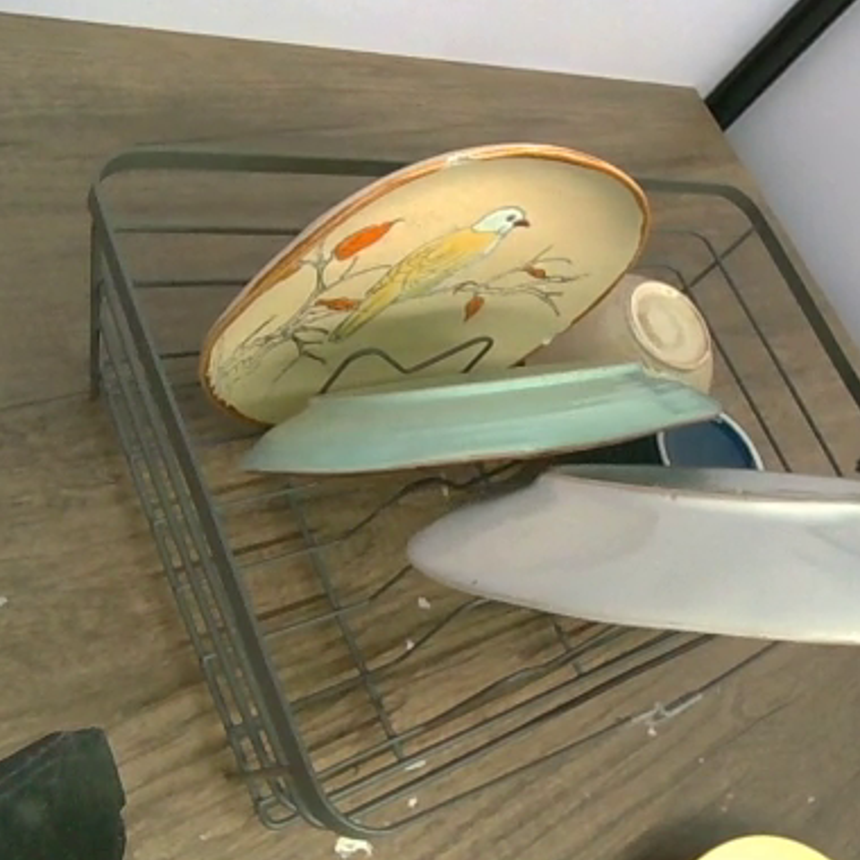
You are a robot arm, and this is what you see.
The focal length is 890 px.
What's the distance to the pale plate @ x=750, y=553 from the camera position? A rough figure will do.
0.22 m

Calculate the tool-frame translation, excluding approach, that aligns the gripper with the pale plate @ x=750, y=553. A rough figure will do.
0.05 m to the right / 0.04 m down

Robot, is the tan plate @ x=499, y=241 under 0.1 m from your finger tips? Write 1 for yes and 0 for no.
0

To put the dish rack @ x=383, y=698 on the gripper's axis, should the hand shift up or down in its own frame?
down

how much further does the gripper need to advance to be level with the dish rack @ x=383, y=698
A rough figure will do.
0.24 m

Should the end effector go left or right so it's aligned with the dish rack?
left

